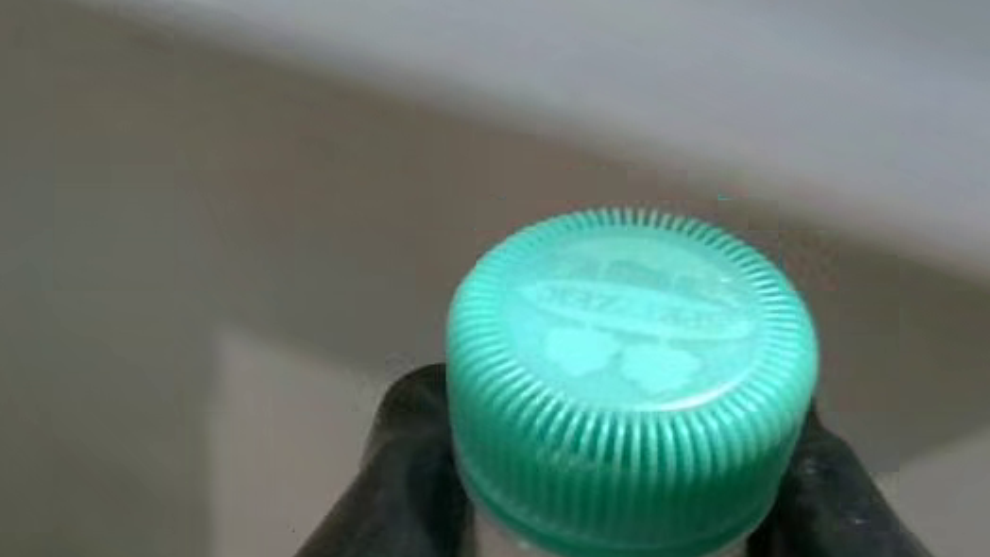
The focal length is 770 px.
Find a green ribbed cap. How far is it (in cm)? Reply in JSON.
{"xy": [635, 352], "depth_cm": 6.5}
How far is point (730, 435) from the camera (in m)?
0.061
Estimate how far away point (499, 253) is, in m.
0.075
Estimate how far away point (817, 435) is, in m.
0.076
